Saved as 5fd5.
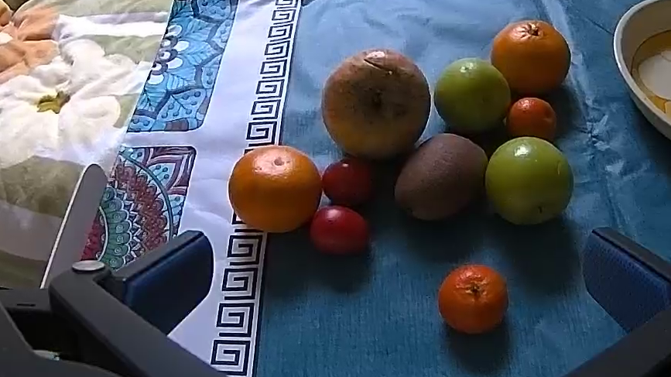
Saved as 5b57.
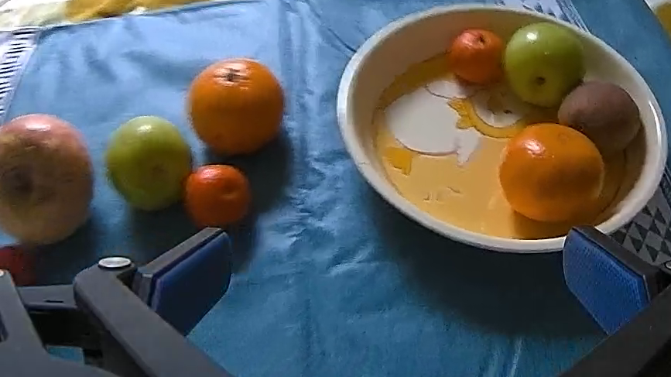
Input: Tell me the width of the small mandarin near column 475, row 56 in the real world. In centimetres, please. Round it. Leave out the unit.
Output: 4
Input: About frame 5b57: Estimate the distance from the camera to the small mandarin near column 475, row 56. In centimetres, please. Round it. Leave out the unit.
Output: 38
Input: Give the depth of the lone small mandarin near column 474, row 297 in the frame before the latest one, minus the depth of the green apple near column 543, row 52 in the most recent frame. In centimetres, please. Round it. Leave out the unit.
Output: -6
